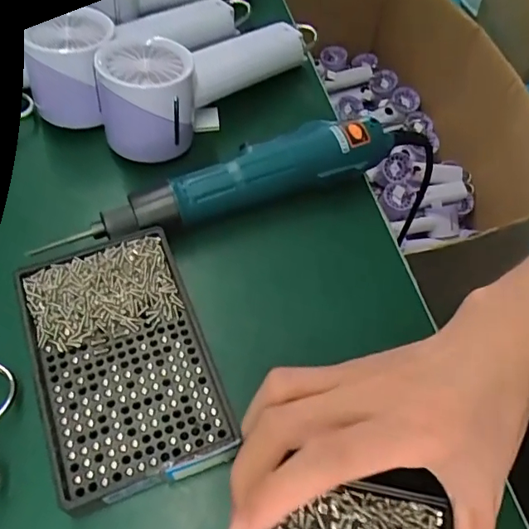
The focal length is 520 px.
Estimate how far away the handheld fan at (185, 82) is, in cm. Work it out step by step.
Endpoints: (94, 62), (315, 41)
Real size ~ 16.0 cm
Size in the image = sqrt((315 - 94)**2 + (62 - 41)**2) = 222 px
Depth = focal length * real size / size in the image = 520 * 16.0 / 222 = 37.5 cm
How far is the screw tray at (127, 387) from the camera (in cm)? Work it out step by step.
Endpoints: (76, 252), (151, 487)
Real size ~ 13.8 cm
Size in the image = sqrt((151 - 76)**2 + (487 - 252)**2) = 247 px
Depth = focal length * real size / size in the image = 520 * 13.8 / 247 = 29.1 cm
